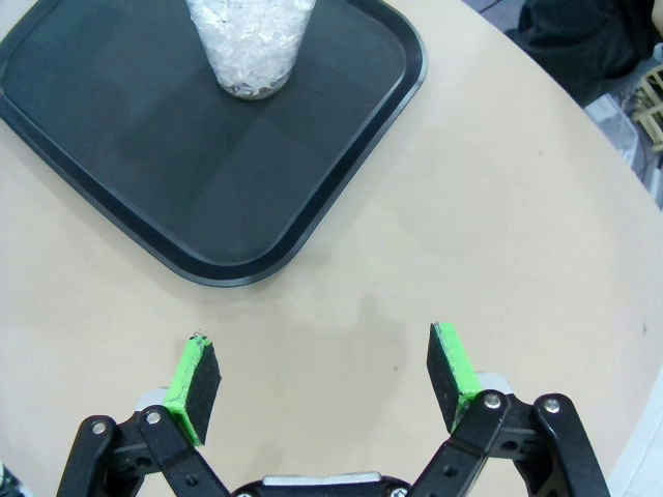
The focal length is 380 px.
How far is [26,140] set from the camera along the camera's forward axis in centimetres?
20.7

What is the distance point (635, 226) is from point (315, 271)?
13.75 inches

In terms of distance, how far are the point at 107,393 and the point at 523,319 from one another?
324 millimetres

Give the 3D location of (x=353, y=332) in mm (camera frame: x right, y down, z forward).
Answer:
(15, 51, 254)

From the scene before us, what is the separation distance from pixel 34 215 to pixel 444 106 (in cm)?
33.1

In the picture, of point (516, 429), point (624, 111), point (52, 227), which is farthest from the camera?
point (624, 111)

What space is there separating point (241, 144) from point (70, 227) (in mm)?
138

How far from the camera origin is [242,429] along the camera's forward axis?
23.7cm

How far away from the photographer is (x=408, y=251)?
264 mm

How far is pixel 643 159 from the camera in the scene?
4.885ft

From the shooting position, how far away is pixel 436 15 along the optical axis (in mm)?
284

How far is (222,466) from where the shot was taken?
0.232m

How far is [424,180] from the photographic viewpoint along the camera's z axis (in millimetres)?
269

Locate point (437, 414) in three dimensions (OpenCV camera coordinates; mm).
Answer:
(80, 118, 261)

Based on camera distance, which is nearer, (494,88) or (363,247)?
(363,247)

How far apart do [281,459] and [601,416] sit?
31.9 cm

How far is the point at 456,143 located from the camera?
0.906 ft

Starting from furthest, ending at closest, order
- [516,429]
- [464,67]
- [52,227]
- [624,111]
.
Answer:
[624,111]
[464,67]
[52,227]
[516,429]

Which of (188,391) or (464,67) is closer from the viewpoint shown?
(188,391)

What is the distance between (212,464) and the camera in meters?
0.231

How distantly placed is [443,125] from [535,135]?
96 millimetres

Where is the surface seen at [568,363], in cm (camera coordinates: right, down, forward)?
(21.4, 9.5, 28.5)

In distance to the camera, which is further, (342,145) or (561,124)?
(561,124)
